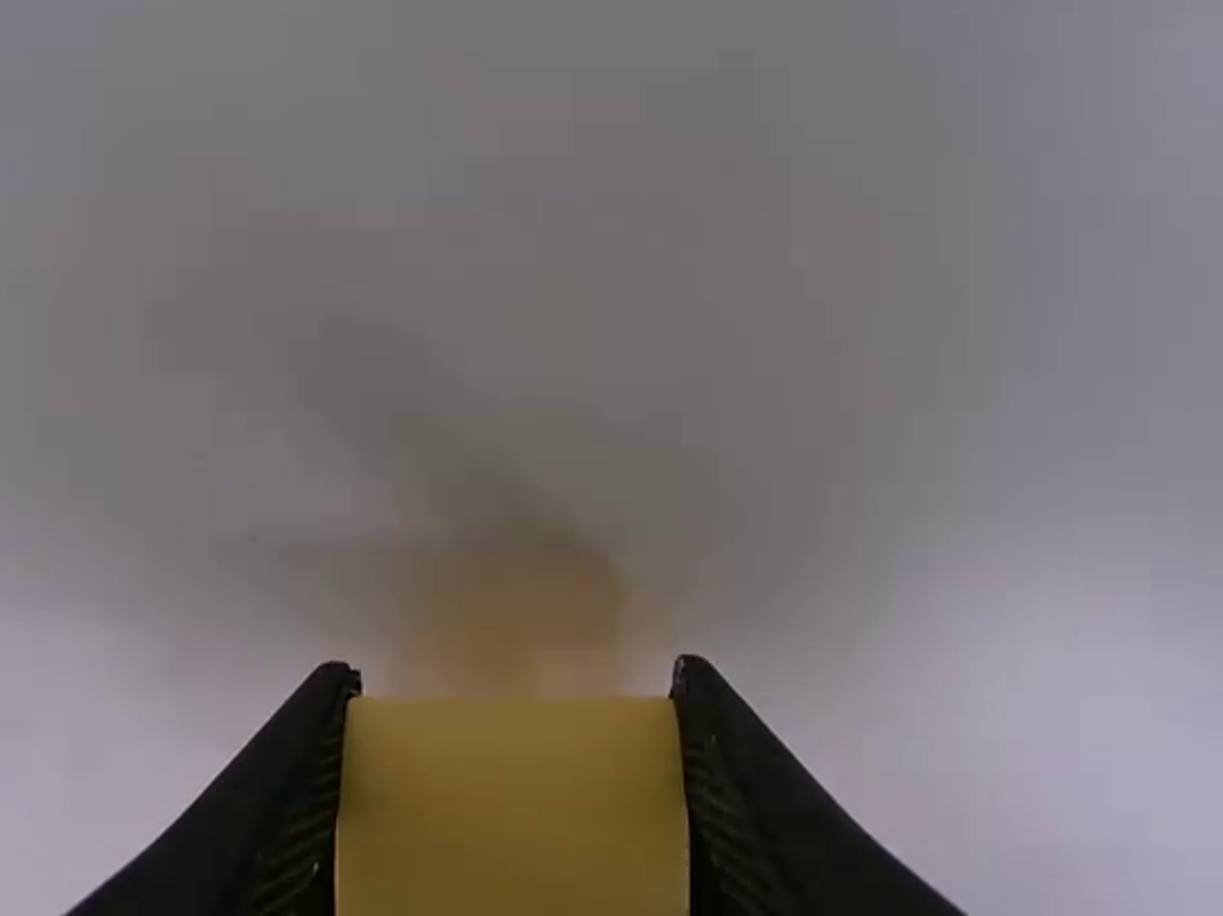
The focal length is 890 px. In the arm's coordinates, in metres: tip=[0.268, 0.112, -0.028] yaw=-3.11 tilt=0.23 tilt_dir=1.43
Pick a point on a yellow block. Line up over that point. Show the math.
Yellow block: at (515, 808)
Where the gripper would land: (510, 709)
Gap right in the image ≈ 0.001 m
Gap up in the image ≈ 0.006 m (measured parallel to the ground, though from here the point appears below the landing spot)
Image right, in the arm's axes = (cos(yaw), sin(yaw)) = (cos(-3.11), sin(-3.11)) = (-1.000, -0.032)
Image up, in the arm's axes = (-sin(yaw), cos(yaw)) = (0.032, -1.000)
Move = gap right × image right + gap up × image up = 0.001 × (-1.000, -0.032) + 0.006 × (0.032, -1.000) = (-0.001, -0.006) m
Target = tip + move = (0.268, 0.112) + (-0.001, -0.006) = (0.267, 0.106) m
Length of the move = √((-0.001)² + (-0.006)²) = 0.006 m
Lined up to begin with (within 0.02 m)? 0.006 < 0.02, so yes
